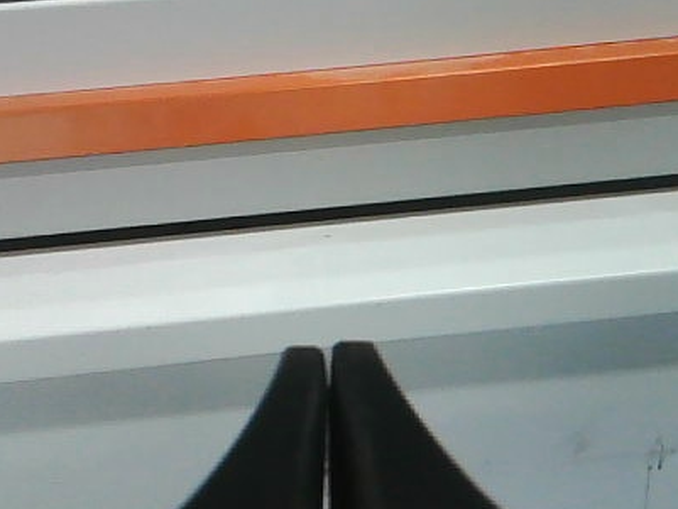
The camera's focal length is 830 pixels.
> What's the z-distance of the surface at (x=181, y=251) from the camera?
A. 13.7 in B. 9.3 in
A.
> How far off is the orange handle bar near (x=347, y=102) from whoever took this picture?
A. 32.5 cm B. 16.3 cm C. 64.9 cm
A.
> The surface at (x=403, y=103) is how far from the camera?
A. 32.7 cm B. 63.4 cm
A.
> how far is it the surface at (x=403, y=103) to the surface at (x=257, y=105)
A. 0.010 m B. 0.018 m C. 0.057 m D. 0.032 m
C.
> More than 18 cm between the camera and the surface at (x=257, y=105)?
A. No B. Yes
B.
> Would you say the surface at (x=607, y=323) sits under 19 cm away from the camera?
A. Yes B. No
B.
